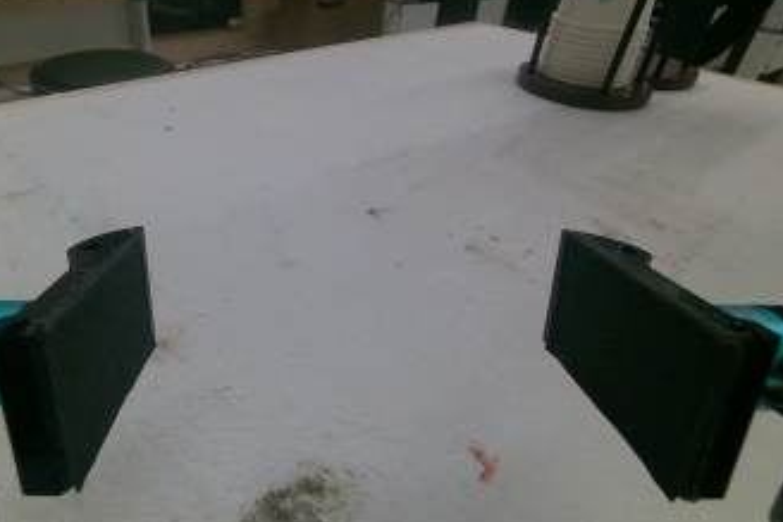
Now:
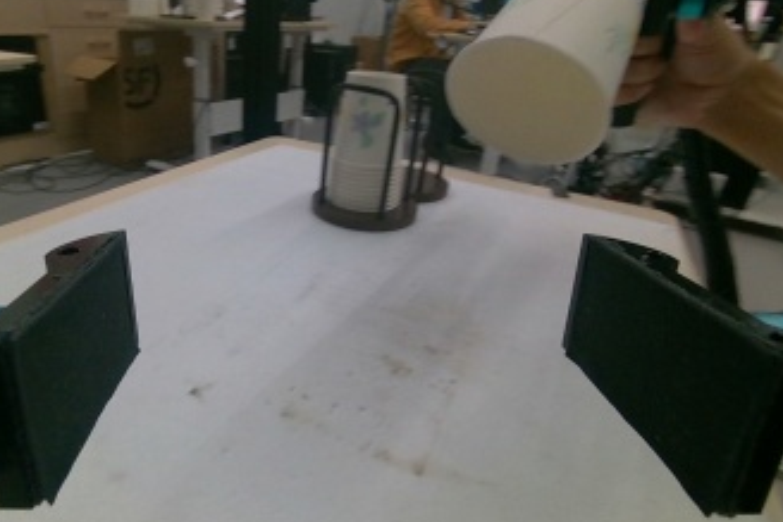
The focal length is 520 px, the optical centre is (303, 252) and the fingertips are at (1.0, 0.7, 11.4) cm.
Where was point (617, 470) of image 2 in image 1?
out of view
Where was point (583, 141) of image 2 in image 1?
out of view
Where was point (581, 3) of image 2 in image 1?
out of view
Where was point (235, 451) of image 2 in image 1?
[411, 268]
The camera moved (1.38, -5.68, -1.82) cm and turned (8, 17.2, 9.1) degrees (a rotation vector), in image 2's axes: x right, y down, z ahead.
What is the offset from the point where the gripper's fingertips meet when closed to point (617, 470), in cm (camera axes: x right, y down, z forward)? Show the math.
In image 1: out of view, so can't triangulate
Estimated depth ≈ 24.4 cm
Right of the camera ≈ 14.9 cm
Down from the camera ≈ 10.4 cm
From the fingertips = (right, down, depth) − fingertips = (14.9, 10.4, 24.4) − (1.0, 0.7, 11.4) = (13.9, 9.7, 13.0) cm
Between the fingers? no
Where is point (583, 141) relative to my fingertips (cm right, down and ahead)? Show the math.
In image 1: out of view, so can't triangulate
Estimated depth ≈ 21.6 cm
Right of the camera = (x − centre x) × depth / focal length = (583 − 303) × 21.6 / 520 = 11.6 cm
Down from the camera = (y − centre y) × depth / focal length = (141 − 252) × 21.6 / 520 = -4.6 cm
From the fingertips = (right, down, depth) − fingertips = (11.6, -4.6, 21.6) − (1.0, 0.7, 11.4) = (10.6, -5.3, 10.2) cm
Between the fingers? no
